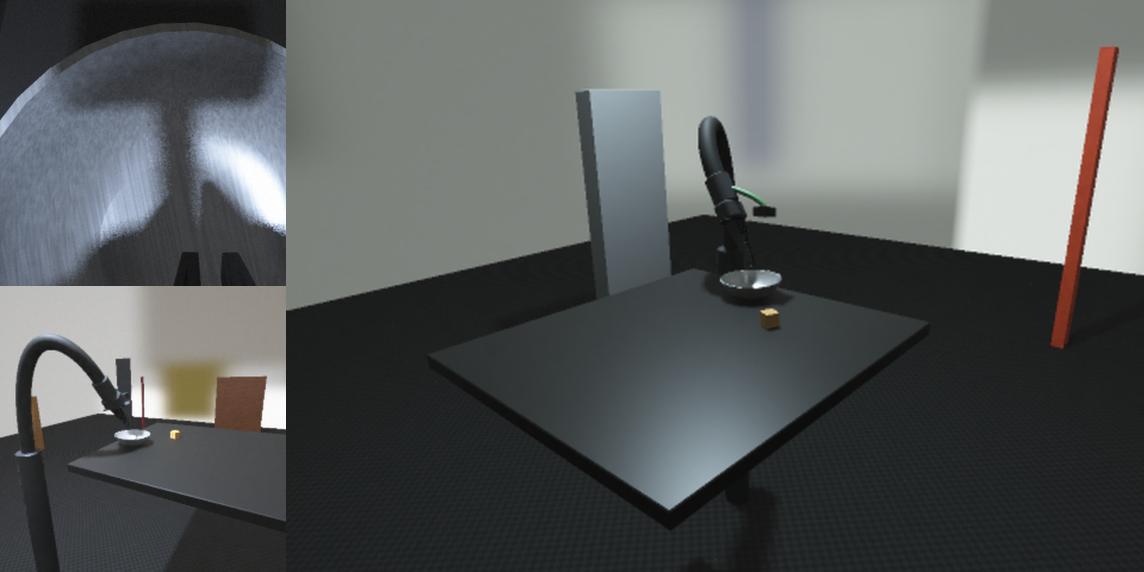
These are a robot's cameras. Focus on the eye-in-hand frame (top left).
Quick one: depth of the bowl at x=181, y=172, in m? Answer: That's 0.190 metres.
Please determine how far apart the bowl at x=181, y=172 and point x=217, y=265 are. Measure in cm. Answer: They're about 4.1 centimetres apart.
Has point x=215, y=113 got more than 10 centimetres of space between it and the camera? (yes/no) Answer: Yes.
